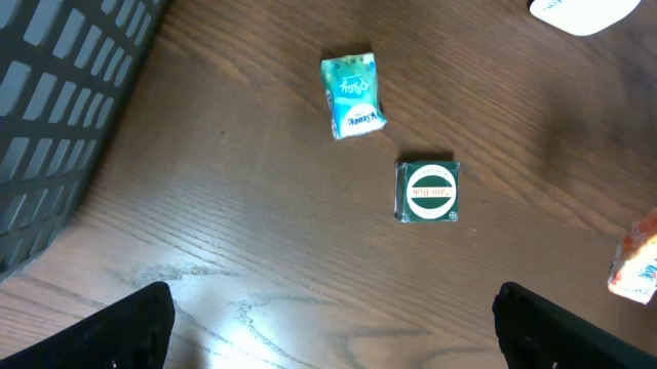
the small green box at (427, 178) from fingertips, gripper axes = 10.0 cm right / 7.3 cm down / 24.0 cm forward
